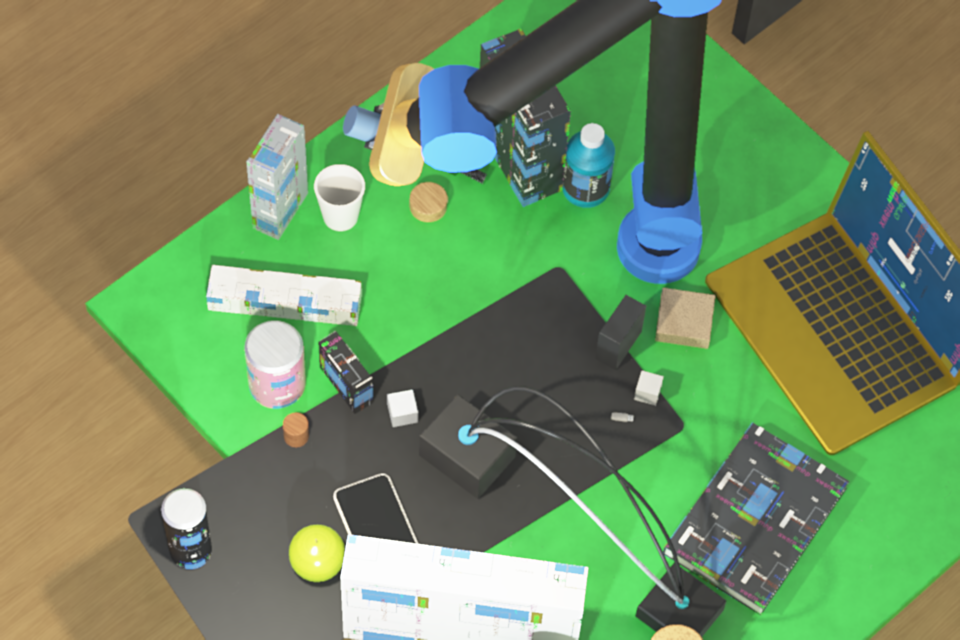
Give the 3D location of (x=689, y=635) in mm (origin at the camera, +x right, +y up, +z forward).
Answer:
(249, -375, 3096)

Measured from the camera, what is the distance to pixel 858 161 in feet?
11.15

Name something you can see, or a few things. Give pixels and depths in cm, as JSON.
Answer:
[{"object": "cube", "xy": [648, 388], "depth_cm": 336.0}, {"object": "block", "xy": [402, 408], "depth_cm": 333.2}]

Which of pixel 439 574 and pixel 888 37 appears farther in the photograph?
pixel 888 37

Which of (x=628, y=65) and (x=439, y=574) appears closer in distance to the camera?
(x=439, y=574)

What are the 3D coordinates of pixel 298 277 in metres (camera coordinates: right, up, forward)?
(-0.238, 0.056, 3.414)

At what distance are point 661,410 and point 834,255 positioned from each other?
33.1 centimetres

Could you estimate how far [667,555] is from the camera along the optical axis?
10.770 feet

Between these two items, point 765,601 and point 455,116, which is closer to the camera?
point 455,116

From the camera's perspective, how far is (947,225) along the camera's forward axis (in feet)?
13.91

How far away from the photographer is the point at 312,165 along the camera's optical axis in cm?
354.1

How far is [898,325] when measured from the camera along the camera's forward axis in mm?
3435

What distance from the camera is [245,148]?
4.27m

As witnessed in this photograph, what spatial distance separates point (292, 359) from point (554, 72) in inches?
22.51

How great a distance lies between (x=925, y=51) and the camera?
14.438 ft

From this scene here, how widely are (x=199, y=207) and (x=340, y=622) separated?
1170 millimetres

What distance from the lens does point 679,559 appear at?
3.27 metres

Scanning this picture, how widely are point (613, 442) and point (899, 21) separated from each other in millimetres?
1376
